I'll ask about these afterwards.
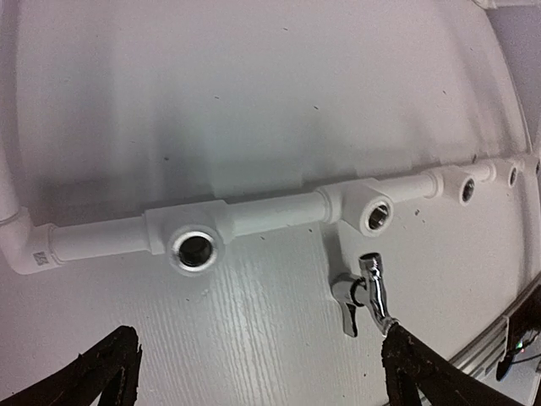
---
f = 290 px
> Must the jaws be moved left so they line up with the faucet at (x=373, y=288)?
no
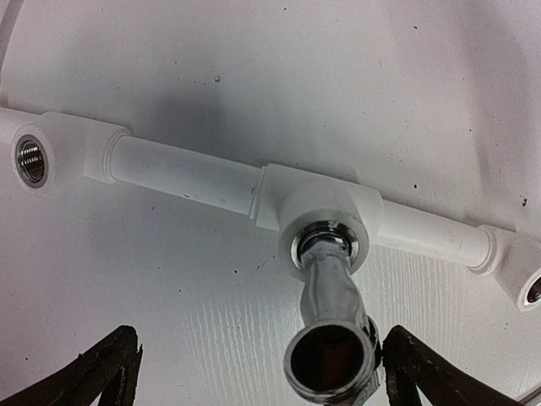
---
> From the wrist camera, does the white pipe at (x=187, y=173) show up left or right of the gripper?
left
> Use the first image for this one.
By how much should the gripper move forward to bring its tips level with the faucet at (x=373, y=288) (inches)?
4 inches
